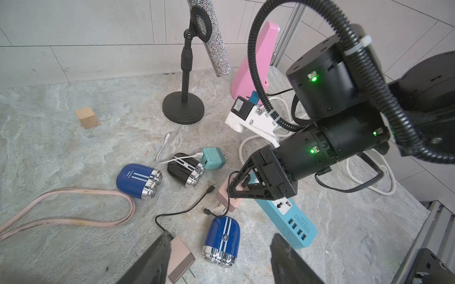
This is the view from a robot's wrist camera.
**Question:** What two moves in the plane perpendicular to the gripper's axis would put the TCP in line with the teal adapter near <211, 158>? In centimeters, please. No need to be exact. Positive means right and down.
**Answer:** (-2, 8)

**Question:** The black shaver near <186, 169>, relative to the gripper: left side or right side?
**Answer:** left

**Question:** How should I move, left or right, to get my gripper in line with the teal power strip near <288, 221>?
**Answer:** right

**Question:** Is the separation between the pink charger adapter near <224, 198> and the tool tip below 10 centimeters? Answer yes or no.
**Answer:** no

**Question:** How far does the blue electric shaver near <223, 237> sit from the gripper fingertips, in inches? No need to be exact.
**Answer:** 7

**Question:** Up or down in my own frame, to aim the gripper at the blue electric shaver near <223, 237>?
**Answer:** down

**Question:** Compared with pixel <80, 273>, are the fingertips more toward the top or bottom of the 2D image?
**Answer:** top

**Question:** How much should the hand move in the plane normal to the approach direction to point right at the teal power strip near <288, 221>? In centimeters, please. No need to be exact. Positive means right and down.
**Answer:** (13, 17)

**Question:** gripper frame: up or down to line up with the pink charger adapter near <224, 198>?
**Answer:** down

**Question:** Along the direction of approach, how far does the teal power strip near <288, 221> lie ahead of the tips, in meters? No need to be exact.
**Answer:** 0.15

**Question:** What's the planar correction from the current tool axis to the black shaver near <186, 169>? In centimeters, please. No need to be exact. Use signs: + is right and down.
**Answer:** (-7, 9)

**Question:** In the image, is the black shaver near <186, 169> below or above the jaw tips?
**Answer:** above

